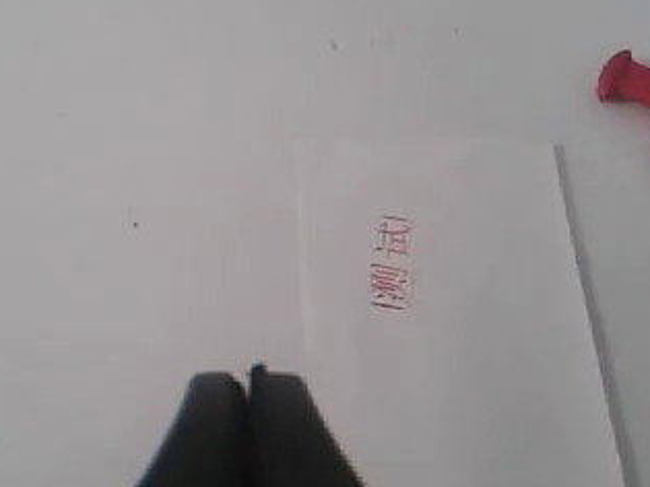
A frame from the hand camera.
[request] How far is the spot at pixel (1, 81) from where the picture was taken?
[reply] 41.5 centimeters.
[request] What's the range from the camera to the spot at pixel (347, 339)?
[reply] 37.3 centimeters.
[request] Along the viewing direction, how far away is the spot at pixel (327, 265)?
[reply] 38.8 centimeters.
